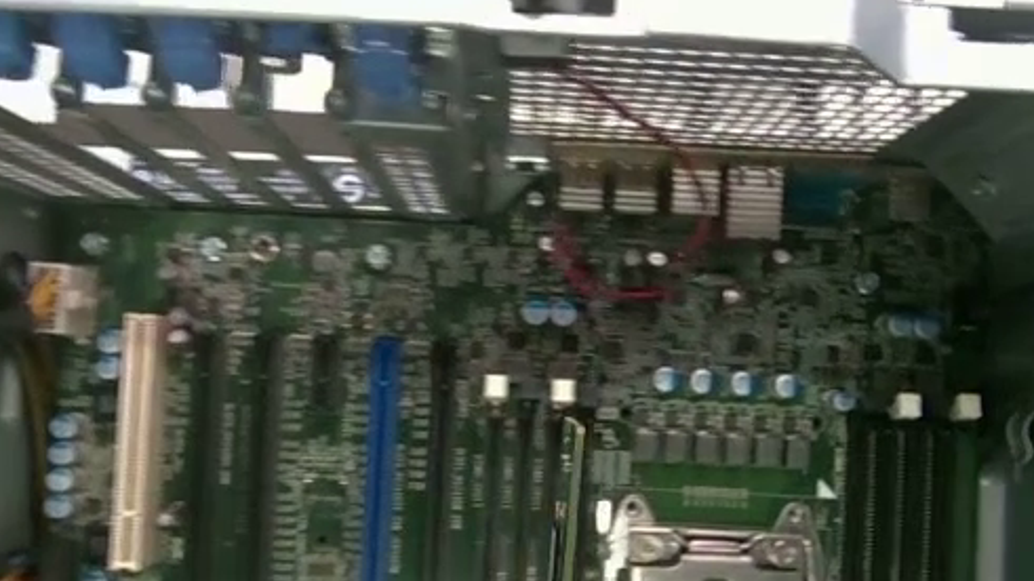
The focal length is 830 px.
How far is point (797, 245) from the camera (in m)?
0.291
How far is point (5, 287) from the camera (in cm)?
25.3
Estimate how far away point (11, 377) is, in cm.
27.7
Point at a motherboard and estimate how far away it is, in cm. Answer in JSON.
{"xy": [363, 453], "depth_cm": 29.0}
